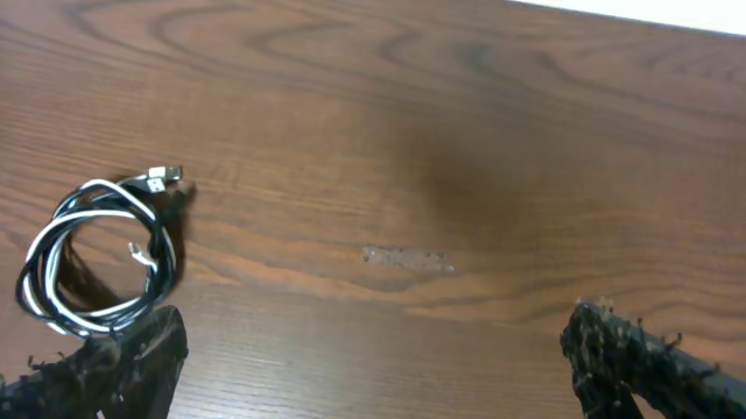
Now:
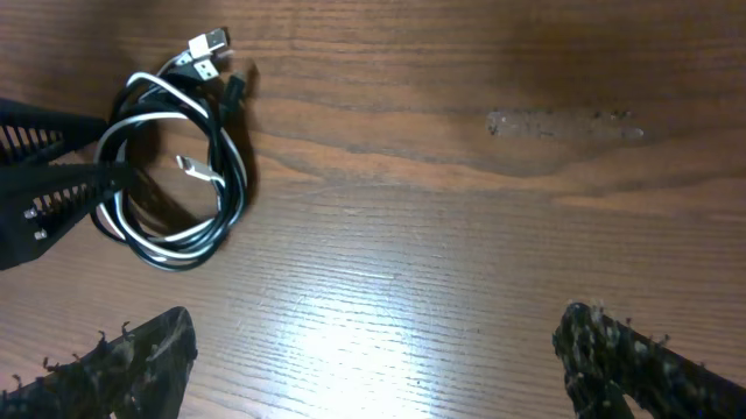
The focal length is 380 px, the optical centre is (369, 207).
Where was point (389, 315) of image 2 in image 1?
[281, 397]
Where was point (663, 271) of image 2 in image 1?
[469, 360]
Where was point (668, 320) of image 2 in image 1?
[473, 395]
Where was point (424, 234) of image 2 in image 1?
[314, 330]
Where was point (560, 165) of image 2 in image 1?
[406, 285]
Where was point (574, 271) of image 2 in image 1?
[415, 360]
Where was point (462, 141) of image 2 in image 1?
[345, 264]
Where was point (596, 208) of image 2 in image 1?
[428, 315]
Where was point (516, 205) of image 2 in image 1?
[379, 311]
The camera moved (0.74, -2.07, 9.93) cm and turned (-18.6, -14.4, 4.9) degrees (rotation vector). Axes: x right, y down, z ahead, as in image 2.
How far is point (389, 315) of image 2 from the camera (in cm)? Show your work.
In image 1: (281, 397)
Lens distortion: small
Without the rotation = (281, 397) rotated by (18.6, 14.4, -4.9) degrees = (392, 260)
Shift in y = 260 - 315 = -55 px
Pixels from centre = 260 - 207 = 53 px
Depth = (focal length * move down - pixels from centre * move ahead) / shift = (380 * (-2.07) - 53 * 9.93) / (-55) = (-786.6 - 526.29) / (-55) = -1312.89 / (-55) = 23.9 cm
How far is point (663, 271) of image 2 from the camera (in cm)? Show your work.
In image 1: (469, 360)
Lens distortion: small
Without the rotation = (469, 360) rotated by (18.6, 14.4, -4.9) degrees = (578, 224)
Shift in x = 578 - 663 = -85 px
Pixels from centre = 578 - 369 = 209 px
Depth = (focal length * move right - pixels from centre * move ahead) / shift = (380 * 0.74 - 209 * 9.93) / (-85) = (281.2 - 2075.37) / (-85) = -1794.17 / (-85) = 21.1 cm
